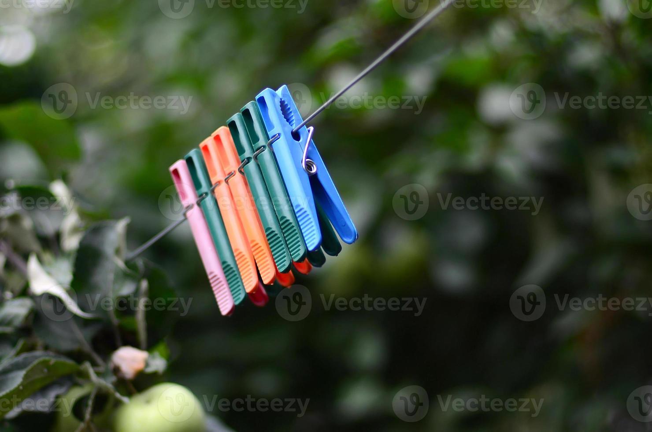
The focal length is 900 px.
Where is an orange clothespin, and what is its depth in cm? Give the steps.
Pixel: (244, 202)
Edge pixels: (218, 130), (272, 282)
Size in pixels = sqrt((272 - 218)^2 + (282 - 130)^2) = 161 px
True size: about 7.2 cm
Depth = focal length * true size / size in pixels = 900 * 7.2 / 161 = 40.2 cm
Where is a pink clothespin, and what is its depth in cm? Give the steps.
Pixel: (202, 236)
Edge pixels: (176, 162), (229, 313)
Size in pixels = sqrt((229 - 176)^2 + (313 - 162)^2) = 160 px
True size: about 7.6 cm
Depth = focal length * true size / size in pixels = 900 * 7.6 / 160 = 42.8 cm
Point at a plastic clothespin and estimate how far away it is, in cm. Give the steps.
Pixel: (290, 163)
Edge pixels: (268, 89), (316, 249)
Size in pixels = sqrt((316 - 268)^2 + (249 - 89)^2) = 167 px
True size: about 7.1 cm
Depth = focal length * true size / size in pixels = 900 * 7.1 / 167 = 38.3 cm
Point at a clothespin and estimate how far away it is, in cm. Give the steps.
Pixel: (303, 169)
Edge pixels: (268, 89), (345, 242)
Size in pixels = sqrt((345 - 268)^2 + (242 - 89)^2) = 171 px
True size: about 7.3 cm
Depth = focal length * true size / size in pixels = 900 * 7.3 / 171 = 38.4 cm
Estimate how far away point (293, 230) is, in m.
0.377
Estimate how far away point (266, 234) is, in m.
0.387
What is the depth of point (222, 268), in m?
0.413
